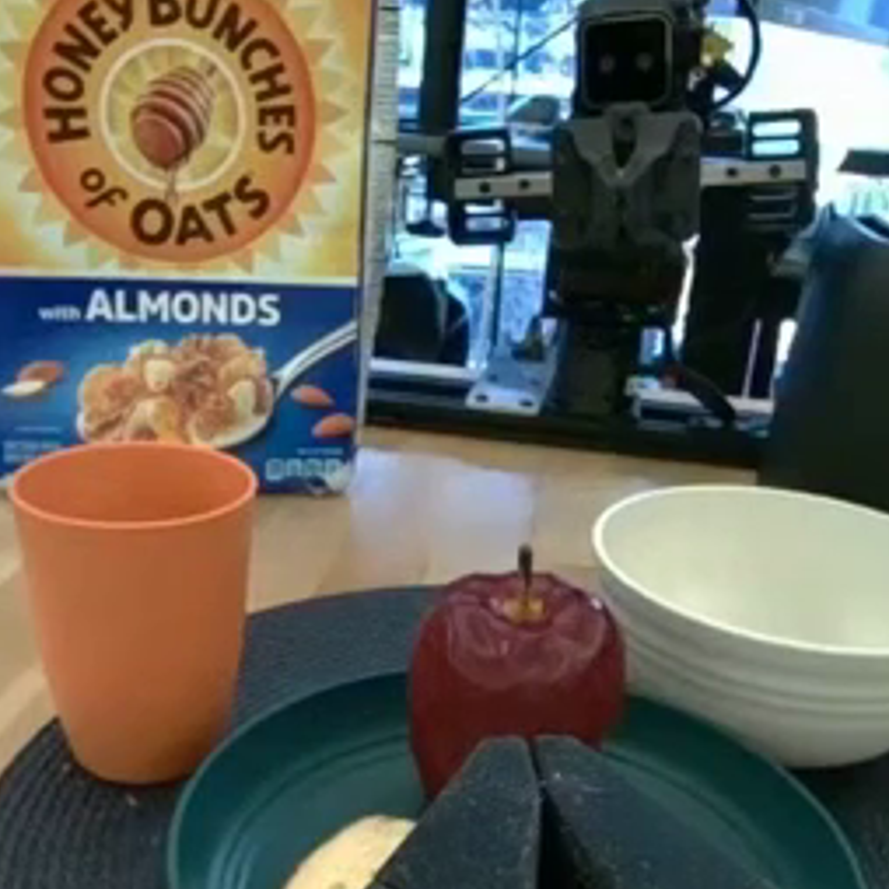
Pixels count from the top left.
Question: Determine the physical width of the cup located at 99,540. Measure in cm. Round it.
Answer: 7

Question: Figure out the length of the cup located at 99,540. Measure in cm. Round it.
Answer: 12

